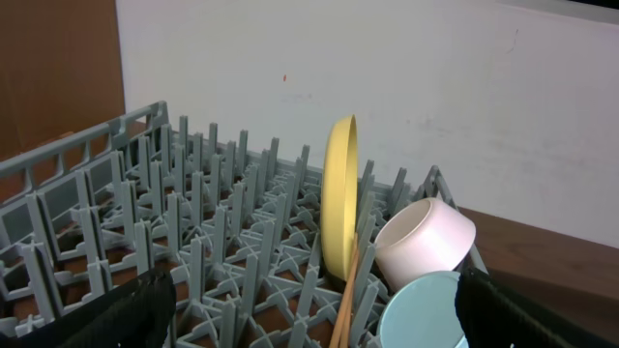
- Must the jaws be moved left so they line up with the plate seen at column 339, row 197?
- No.
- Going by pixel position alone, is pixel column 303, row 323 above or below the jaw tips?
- Below.
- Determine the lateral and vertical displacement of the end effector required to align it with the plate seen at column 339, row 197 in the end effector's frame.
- Right: 1.0 inches, down: 2.6 inches.
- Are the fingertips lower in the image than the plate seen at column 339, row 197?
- Yes.
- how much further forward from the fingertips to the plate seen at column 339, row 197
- 6.5 inches.
